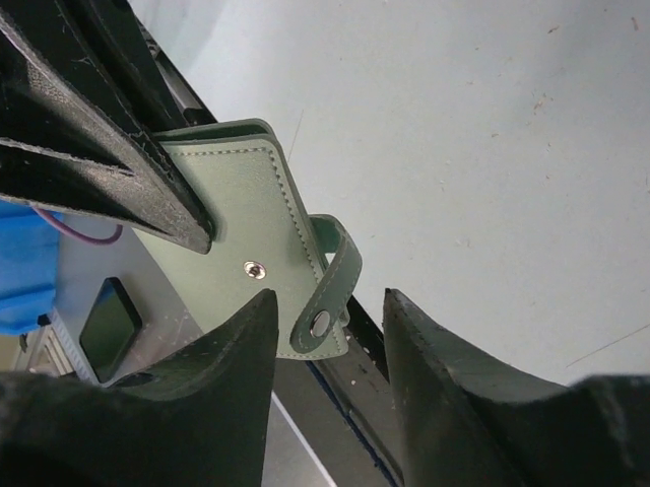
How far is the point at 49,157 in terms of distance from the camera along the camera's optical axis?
149 millimetres

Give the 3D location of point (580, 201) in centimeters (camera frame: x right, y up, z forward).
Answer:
(14.4, 2.4, 24.3)

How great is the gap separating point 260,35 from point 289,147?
9.7cm

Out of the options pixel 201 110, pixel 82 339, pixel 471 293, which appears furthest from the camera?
pixel 82 339

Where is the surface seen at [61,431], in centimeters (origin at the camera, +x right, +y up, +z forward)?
(-2.2, -1.6, 3.7)

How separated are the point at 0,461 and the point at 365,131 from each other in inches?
12.11

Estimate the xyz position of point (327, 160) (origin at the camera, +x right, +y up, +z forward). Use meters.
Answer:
(0.002, 0.065, 0.342)

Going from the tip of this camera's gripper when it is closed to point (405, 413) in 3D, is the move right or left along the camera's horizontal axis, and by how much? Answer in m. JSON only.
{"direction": "right", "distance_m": 0.018}

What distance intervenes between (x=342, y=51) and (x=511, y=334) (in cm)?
22.9

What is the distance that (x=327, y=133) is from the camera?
13.32 inches

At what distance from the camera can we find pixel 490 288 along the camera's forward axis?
0.925 ft

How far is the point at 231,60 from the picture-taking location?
0.387 metres

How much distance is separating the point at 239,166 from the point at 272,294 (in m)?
0.041

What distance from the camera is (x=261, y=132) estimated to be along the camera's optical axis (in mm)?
128

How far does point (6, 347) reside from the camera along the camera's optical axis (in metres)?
1.655

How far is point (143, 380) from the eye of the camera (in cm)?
7.2

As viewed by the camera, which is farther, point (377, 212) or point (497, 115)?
point (377, 212)

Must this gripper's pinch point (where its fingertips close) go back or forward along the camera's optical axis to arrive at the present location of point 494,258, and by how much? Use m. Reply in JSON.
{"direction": "forward", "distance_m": 0.128}

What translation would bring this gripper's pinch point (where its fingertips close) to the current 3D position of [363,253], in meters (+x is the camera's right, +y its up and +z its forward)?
(0.028, 0.010, 0.187)

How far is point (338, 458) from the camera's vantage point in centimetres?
38.1

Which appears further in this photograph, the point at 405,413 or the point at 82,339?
the point at 82,339

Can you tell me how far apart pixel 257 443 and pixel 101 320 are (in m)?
0.562

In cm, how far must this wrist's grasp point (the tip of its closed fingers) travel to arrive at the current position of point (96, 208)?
8.8

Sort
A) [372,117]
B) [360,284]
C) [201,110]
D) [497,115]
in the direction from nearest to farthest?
[497,115] < [372,117] < [360,284] < [201,110]

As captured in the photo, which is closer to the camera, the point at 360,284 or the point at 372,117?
the point at 372,117

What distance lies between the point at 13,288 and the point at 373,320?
0.574 metres

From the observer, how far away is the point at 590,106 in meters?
0.232
